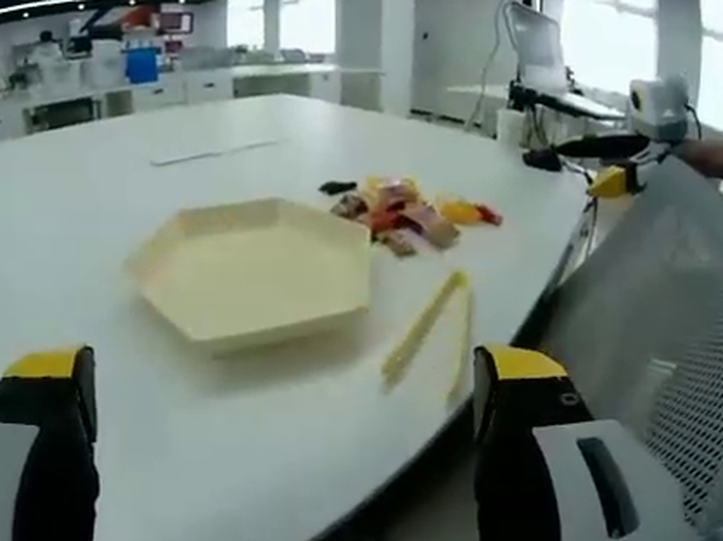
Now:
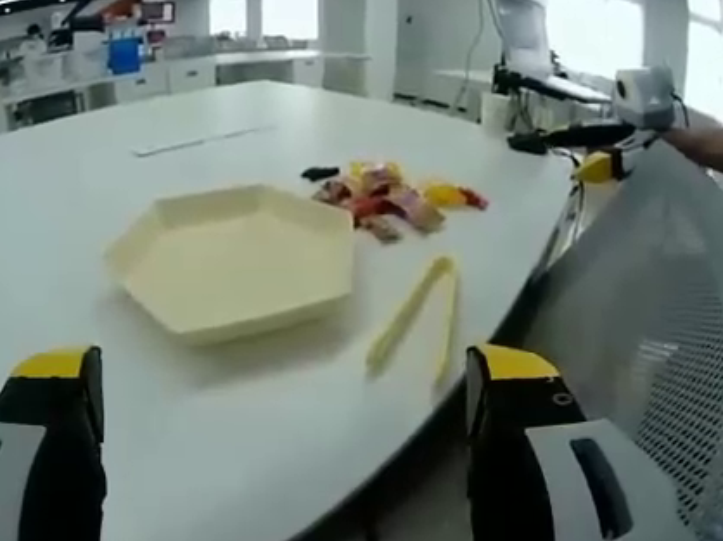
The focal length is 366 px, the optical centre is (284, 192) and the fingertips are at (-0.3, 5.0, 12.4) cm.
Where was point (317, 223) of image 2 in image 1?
[334, 237]
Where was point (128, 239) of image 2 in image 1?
[149, 248]
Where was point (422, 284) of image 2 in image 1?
[437, 298]
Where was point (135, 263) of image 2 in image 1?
[155, 272]
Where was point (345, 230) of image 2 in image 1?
[361, 244]
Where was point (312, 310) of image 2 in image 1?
[328, 321]
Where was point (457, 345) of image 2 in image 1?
[470, 359]
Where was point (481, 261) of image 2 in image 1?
[494, 277]
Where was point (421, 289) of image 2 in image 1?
[435, 303]
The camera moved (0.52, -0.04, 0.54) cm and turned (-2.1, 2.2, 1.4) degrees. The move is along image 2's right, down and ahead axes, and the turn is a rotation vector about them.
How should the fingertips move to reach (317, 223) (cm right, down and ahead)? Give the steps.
In image 1: (334, 237)
Lens distortion: small
With the camera's turn undone = (334, 237) rotated by (2.1, -2.2, -1.4) degrees = (321, 222)
Shift in x = 321 - 317 = 4 px, too small to triangulate
Estimated depth: about 35.0 cm
Right of the camera = (x - centre x) * depth / focal length = (317 - 284) * 35.0 / 366 = 3.2 cm
Down from the camera = (y - centre y) * depth / focal length = (223 - 192) * 35.0 / 366 = 3.0 cm
From the fingertips = (right, down, depth) - fingertips = (3.2, 3.0, 35.0) - (-0.3, 5.0, 12.4) = (3.5, -2.0, 22.6) cm
Between the fingers? no
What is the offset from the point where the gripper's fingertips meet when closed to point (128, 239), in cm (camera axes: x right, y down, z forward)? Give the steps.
In image 1: (149, 248)
Lens distortion: small
With the camera's turn undone = (149, 248) rotated by (2.1, -2.2, -1.4) degrees = (135, 239)
Shift in x = 135 - 128 = 7 px, too small to triangulate
Estimated depth: about 30.1 cm
Right of the camera: about -13.7 cm
Down from the camera: about 4.2 cm
From the fingertips = (right, down, depth) - fingertips = (-13.7, 4.2, 30.1) - (-0.3, 5.0, 12.4) = (-13.4, -0.8, 17.7) cm
Between the fingers? no
